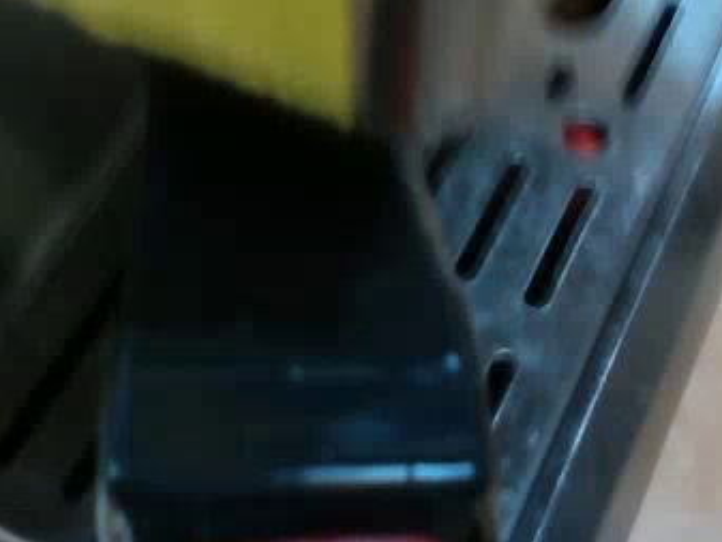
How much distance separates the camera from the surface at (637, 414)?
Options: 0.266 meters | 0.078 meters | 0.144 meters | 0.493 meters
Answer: 0.266 meters
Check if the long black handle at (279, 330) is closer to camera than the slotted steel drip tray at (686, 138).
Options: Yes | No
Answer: Yes
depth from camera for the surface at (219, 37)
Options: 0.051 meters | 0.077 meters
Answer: 0.077 meters
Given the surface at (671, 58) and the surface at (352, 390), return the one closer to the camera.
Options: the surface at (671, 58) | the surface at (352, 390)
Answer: the surface at (352, 390)
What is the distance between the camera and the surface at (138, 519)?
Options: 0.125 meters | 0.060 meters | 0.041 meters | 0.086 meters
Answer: 0.086 meters
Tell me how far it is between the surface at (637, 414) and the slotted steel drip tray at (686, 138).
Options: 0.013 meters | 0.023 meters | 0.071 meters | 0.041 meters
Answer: 0.071 meters
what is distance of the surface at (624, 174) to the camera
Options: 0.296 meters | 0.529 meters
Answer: 0.296 meters
